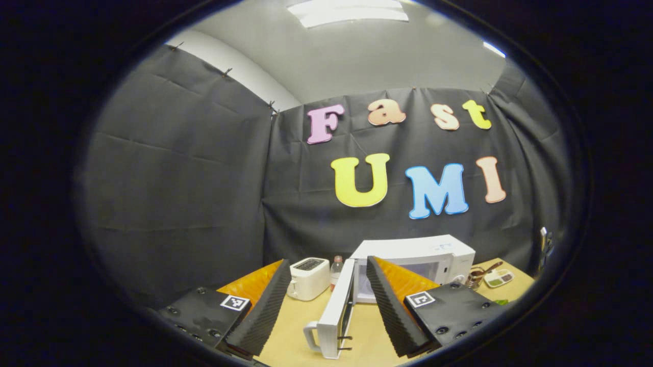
Prompt: Which is further off, pixel x=257, y=282 or pixel x=305, y=99? Use a full sentence.
Response: Ranking pixel x=257, y=282 and pixel x=305, y=99 by depth, the farther comes out as pixel x=305, y=99.

Prompt: Which is further into the scene, pixel x=303, y=90 or pixel x=270, y=239? Use a full sentence.
Response: Of pixel x=303, y=90 and pixel x=270, y=239, the one farther from the camera is pixel x=303, y=90.

Prompt: Work out how far pixel x=338, y=159 is from the camera's viewpoint. Use millimetres. Tell me briefly.
Response: In camera coordinates, pixel x=338, y=159 has a depth of 1010 millimeters.

Prompt: Estimate the distance from the camera to pixel x=352, y=124. Use millimetres. Tell me briefly.
Response: Looking through the camera, pixel x=352, y=124 is about 1045 millimeters away.

Prompt: What is the distance between the camera and pixel x=205, y=260, in millimetres? Use a full sentence.
Response: In this image, the depth of pixel x=205, y=260 is roughly 593 millimeters.

Prompt: How far off is pixel x=270, y=239 from pixel x=205, y=260, in millimetres? Tell me briefly.
Response: The distance separating pixel x=205, y=260 and pixel x=270, y=239 is roughly 498 millimeters.

Prompt: Give me the direct distance from pixel x=352, y=124 to pixel x=305, y=99. Use millimetres. Use a full sentence.
Response: In the real scene, pixel x=352, y=124 and pixel x=305, y=99 are separated by 2165 millimeters, point to point.

